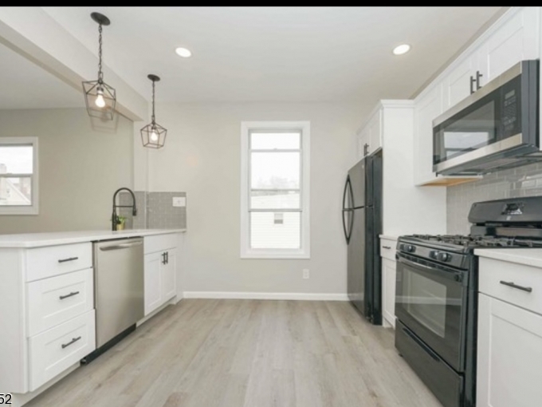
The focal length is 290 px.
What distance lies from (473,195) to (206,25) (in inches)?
98.6

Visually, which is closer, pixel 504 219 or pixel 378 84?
pixel 504 219

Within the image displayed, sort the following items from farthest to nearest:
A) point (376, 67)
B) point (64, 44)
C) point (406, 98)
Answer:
1. point (406, 98)
2. point (376, 67)
3. point (64, 44)

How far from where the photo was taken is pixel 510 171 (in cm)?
192

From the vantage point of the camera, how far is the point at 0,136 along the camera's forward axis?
4106 mm

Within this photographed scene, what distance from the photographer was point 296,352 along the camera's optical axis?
2.23m

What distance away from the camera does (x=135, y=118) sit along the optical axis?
362 centimetres

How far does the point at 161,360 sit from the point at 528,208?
8.55 ft

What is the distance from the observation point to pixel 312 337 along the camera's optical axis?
248cm

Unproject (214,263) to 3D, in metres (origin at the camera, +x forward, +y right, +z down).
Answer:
(3.72, -0.73, 0.77)

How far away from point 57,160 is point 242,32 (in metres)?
3.30

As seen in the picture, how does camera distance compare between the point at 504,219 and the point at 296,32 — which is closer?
the point at 504,219

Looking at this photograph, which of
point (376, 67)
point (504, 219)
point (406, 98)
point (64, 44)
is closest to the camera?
point (504, 219)

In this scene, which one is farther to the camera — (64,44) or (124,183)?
(124,183)

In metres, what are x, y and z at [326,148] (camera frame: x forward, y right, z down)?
(3.67, 0.72, -0.71)

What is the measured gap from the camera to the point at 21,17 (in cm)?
188

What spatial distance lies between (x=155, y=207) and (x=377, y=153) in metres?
2.78

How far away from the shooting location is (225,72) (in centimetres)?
298

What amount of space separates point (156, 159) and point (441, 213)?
11.0ft

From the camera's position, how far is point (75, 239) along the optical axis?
1.96 metres

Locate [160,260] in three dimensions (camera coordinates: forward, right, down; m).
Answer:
(3.15, -1.19, 0.62)

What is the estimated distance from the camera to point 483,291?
1.34 m

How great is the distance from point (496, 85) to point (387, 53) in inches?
49.7
